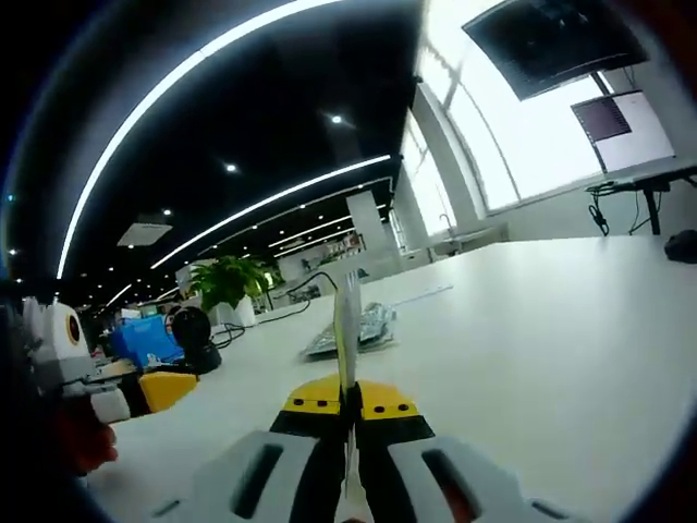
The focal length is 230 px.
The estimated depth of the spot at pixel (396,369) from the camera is 0.228 m.
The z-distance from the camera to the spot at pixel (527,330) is 0.194 m.
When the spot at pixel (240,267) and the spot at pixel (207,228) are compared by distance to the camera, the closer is the spot at pixel (240,267).
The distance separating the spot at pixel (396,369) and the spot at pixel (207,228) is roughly 5.112 m.
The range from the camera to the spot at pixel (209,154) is 2.311 m.
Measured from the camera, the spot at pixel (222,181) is 2.983 m away.
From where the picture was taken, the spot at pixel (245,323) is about 0.851 m away.
